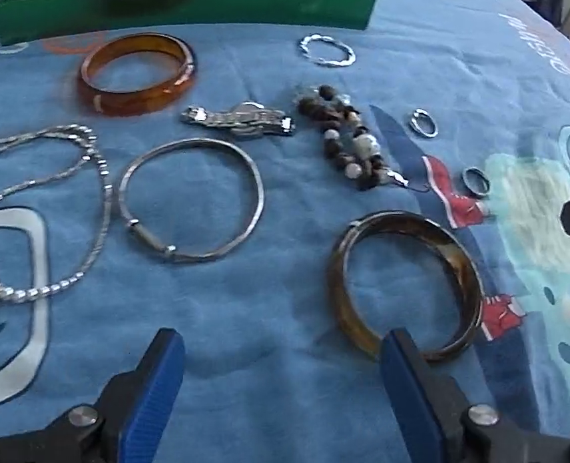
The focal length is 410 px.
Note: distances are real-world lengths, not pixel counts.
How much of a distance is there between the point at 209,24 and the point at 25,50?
5.49 inches

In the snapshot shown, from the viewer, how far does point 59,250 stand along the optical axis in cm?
16.5

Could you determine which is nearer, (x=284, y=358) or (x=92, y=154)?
(x=284, y=358)

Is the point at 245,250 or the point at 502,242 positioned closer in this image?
the point at 245,250

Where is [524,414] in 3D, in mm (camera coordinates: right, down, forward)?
(112, 86, 154)

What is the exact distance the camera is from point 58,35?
0.24 m

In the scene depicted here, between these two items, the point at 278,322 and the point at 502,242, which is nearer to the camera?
the point at 278,322

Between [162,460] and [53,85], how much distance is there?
22.1 centimetres

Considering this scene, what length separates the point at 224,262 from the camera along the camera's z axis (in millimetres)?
175

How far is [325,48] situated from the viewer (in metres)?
0.28

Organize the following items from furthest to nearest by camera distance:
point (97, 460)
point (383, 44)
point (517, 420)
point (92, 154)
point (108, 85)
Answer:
point (383, 44), point (108, 85), point (92, 154), point (517, 420), point (97, 460)

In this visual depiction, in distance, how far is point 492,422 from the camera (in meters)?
0.07

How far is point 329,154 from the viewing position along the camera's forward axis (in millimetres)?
211

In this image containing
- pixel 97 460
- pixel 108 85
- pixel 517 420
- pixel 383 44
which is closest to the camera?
pixel 97 460

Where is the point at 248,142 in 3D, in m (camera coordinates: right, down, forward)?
(-0.019, -0.047, 0.213)

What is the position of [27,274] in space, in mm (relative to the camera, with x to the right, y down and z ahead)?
(-114, 20, 155)

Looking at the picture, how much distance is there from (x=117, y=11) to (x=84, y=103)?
0.288ft

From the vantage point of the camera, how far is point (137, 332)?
15.3cm

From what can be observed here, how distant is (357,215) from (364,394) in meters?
0.09

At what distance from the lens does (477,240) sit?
20.3 centimetres

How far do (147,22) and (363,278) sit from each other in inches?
9.22

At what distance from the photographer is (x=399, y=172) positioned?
215mm

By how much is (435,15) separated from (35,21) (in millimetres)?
379
